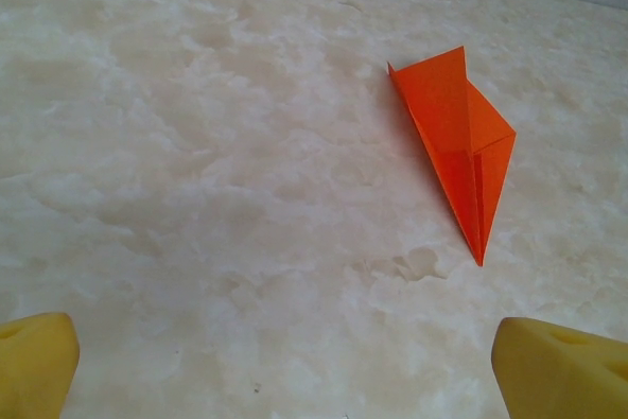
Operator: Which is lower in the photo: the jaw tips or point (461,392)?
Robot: Point (461,392).
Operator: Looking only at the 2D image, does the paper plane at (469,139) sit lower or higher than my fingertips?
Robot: Higher.
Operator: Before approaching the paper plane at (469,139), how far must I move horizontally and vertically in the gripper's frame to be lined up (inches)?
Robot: 6.2 inches to the right, then 1.9 inches down.
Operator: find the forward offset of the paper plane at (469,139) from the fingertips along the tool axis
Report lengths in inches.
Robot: 10.6 inches.
